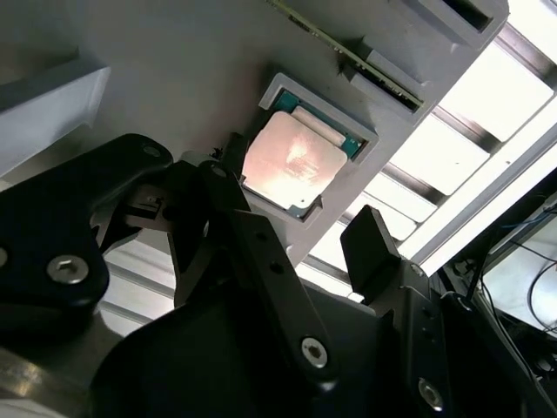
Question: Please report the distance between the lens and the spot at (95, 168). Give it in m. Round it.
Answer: 0.09 meters or so.

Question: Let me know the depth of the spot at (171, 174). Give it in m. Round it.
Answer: Close to 0.11 meters.

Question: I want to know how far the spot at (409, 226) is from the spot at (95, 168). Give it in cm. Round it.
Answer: That's roughly 18 centimeters.

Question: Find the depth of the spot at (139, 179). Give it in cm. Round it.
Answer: The spot at (139, 179) sits about 9 centimeters away.

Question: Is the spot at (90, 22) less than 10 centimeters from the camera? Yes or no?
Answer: no

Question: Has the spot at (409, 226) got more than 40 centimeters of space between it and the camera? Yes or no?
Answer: no

